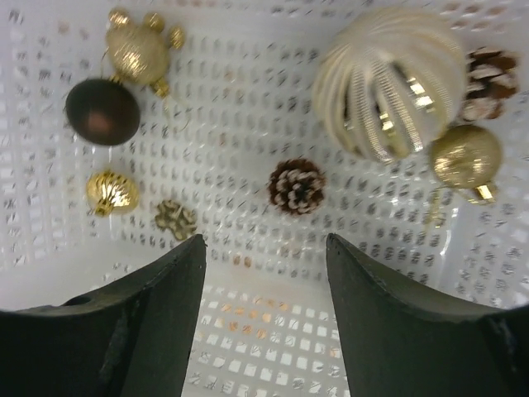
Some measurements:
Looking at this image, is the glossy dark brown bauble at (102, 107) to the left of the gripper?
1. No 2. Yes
2. Yes
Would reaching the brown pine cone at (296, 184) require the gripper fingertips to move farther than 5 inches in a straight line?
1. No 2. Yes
1. No
